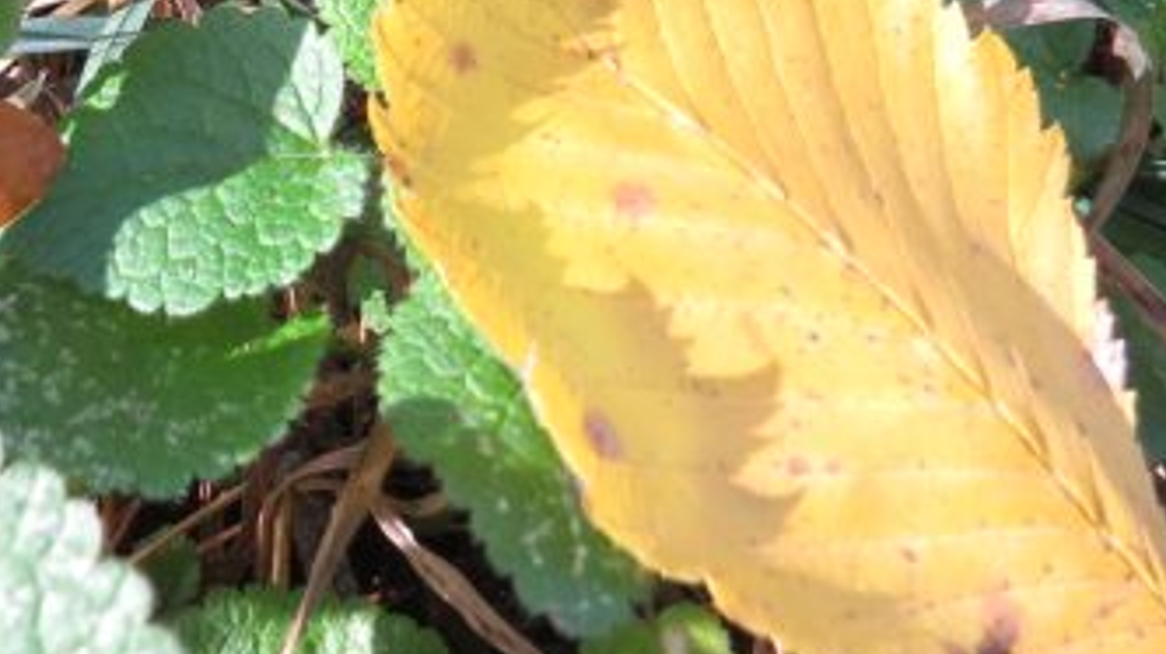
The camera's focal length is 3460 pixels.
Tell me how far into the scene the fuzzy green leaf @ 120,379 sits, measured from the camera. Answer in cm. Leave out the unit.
24.8
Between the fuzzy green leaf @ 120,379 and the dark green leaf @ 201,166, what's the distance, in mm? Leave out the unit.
18
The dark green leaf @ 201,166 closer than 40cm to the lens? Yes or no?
yes
